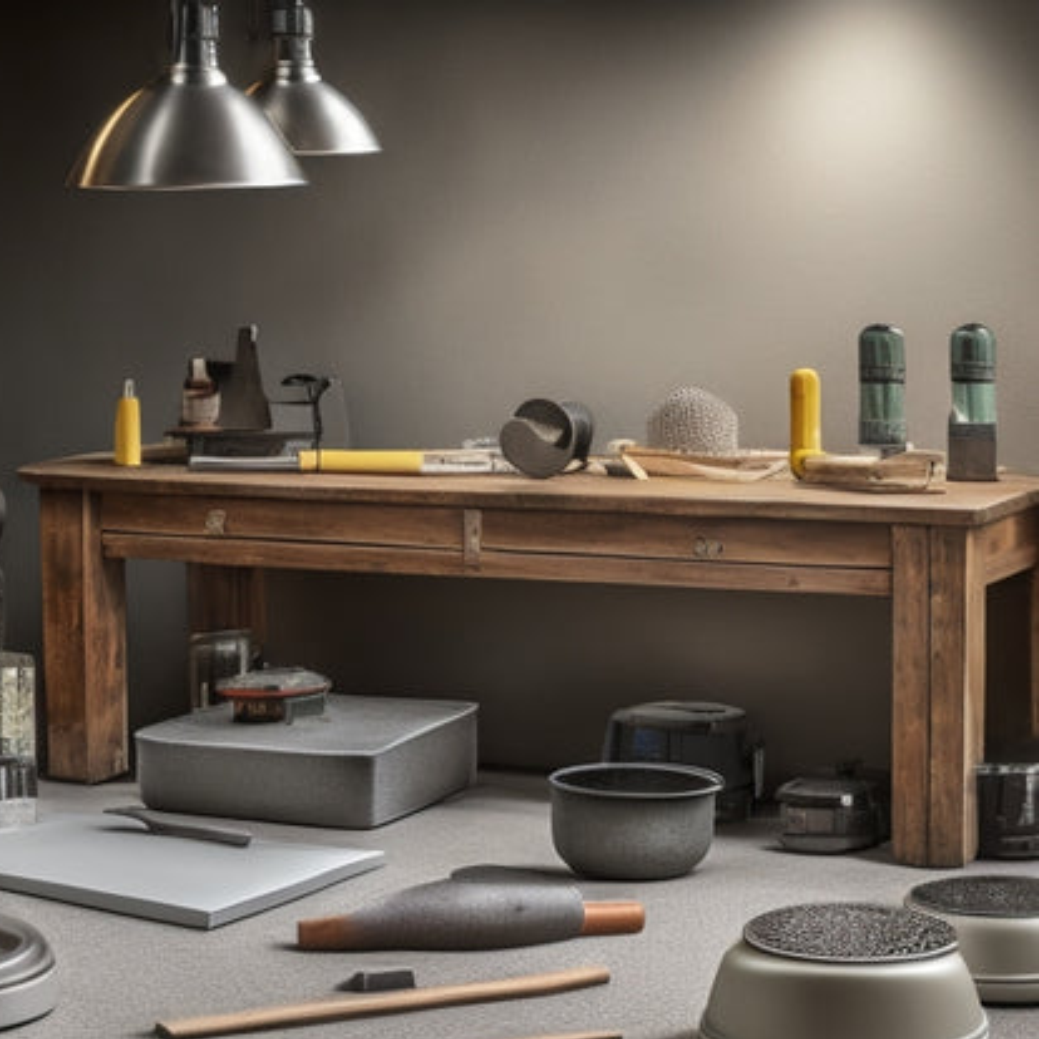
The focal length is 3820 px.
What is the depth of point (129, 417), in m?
5.653
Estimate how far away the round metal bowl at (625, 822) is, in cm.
462.9
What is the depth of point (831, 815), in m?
4.933
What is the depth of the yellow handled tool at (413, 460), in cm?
543.1
